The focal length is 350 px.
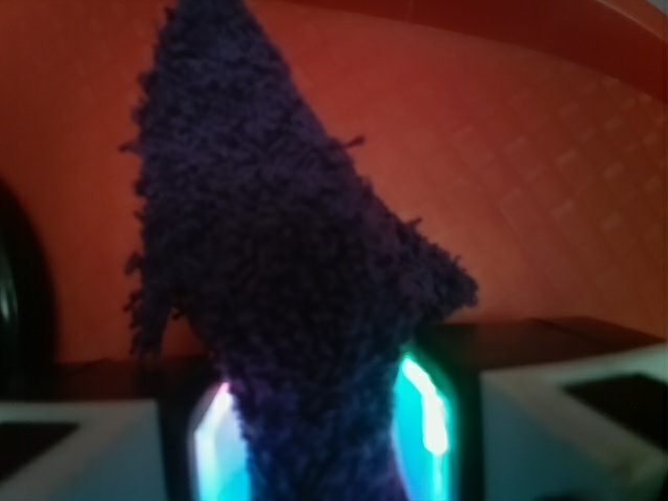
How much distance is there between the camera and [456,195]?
2.90 inches

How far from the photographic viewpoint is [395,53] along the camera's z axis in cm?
7.5

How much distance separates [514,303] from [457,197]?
0.025 m

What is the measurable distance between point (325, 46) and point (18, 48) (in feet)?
0.244

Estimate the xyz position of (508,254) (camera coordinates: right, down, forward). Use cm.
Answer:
(3.7, 0.1, 7.3)

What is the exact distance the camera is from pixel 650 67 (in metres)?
0.077

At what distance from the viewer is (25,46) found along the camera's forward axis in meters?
0.071

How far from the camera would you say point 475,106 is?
2.98 inches

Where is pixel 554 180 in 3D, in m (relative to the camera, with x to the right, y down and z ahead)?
(0.048, -0.015, 0.076)

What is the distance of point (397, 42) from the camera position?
76 millimetres

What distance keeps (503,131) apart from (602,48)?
0.035m

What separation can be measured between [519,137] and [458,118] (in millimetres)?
14

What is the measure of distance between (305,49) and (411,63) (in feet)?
0.077

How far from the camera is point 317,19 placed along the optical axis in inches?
2.93

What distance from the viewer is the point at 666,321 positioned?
2.93 inches

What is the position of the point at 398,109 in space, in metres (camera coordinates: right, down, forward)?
(0.014, -0.030, 0.074)

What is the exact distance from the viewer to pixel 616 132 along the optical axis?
0.078m

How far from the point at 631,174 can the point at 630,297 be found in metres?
0.029
